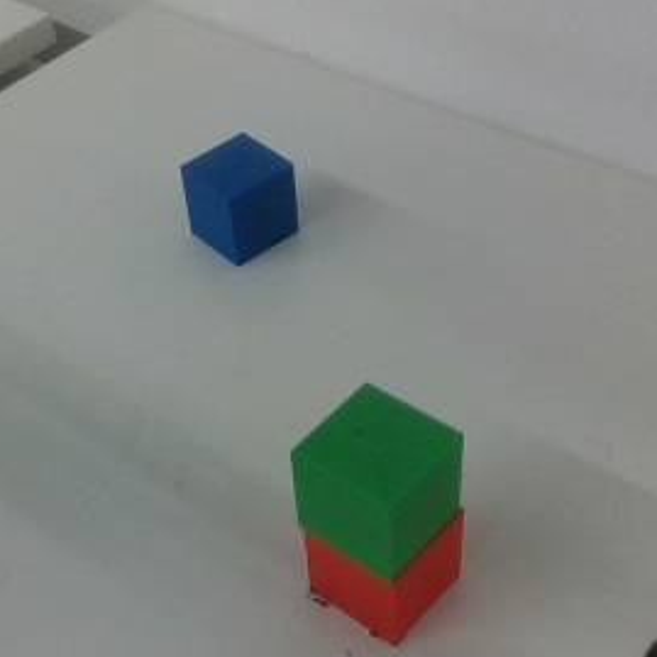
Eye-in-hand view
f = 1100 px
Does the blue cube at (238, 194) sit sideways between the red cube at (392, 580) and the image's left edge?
Yes.
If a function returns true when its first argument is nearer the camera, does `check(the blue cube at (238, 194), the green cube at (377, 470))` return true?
No.
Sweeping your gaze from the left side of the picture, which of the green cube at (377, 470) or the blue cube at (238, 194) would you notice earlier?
The blue cube.
